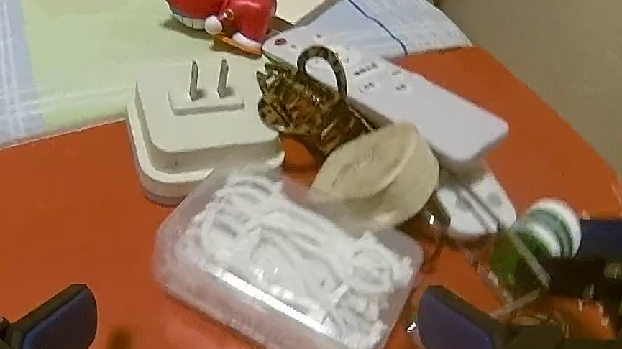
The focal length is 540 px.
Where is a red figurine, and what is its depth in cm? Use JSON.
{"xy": [246, 14], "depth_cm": 29.4}
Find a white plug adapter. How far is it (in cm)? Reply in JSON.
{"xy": [190, 123], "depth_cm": 22.1}
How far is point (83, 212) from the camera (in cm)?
21.4
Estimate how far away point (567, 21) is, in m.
0.73
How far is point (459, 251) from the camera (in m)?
0.23
